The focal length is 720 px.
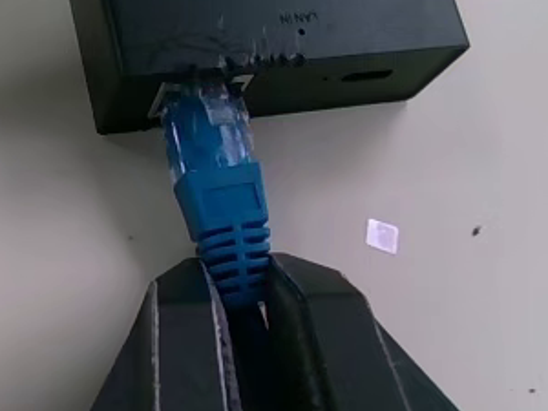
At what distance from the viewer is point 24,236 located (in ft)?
0.323

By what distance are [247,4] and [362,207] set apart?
3.7 centimetres

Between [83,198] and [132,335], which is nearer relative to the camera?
[132,335]

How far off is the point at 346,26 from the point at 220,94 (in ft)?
0.065

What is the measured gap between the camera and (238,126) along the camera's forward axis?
9.8 cm

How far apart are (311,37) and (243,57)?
10 mm

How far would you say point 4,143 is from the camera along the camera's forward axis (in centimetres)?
10.2

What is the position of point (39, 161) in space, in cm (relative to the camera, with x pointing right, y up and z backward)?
(-3.4, 0.7, -10.3)

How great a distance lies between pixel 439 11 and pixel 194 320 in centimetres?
6.0

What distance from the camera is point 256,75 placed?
0.327 ft

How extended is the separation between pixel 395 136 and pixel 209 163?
0.134 ft

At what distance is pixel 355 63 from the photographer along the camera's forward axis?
105mm

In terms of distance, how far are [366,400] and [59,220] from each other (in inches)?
2.13

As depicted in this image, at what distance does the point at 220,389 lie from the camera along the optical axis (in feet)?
0.223

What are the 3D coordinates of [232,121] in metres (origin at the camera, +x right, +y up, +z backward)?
(-0.006, 0.011, -0.098)

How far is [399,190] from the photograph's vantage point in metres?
0.120

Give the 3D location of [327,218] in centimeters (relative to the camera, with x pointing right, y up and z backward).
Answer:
(0.8, -0.2, -11.4)

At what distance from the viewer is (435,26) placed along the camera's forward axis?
0.109 metres

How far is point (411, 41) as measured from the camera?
0.106 meters

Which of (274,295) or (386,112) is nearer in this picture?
(274,295)
